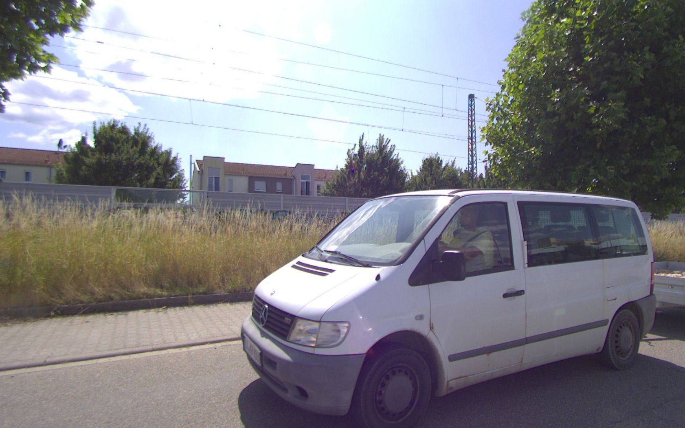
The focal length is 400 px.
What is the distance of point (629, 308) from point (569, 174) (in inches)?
278

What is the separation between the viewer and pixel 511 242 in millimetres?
4012

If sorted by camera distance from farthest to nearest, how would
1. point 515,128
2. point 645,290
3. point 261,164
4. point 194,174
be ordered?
point 261,164, point 194,174, point 515,128, point 645,290

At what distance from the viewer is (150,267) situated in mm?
7566

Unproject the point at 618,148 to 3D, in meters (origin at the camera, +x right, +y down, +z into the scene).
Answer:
(8.20, -1.87, 11.62)

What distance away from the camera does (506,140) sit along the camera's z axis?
45.1 ft

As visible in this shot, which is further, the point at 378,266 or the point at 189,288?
the point at 189,288

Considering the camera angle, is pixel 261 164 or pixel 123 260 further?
pixel 261 164

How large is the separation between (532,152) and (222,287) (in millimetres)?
9220

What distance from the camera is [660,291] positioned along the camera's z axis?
182 inches

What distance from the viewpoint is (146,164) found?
90.6ft

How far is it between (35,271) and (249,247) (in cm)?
368

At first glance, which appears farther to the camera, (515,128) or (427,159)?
(427,159)

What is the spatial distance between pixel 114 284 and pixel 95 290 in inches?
12.7

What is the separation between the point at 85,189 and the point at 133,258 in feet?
61.6

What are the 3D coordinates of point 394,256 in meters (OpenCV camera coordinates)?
(0.49, 0.39, 3.75)

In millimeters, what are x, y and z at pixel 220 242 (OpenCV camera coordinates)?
(-2669, 616, 8911)

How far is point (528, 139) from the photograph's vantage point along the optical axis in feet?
45.7

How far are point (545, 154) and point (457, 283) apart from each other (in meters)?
10.8

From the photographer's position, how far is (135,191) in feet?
85.6

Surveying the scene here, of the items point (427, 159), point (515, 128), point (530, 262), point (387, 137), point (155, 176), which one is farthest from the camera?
point (427, 159)

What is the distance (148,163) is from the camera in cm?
2789

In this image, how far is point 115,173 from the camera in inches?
1022
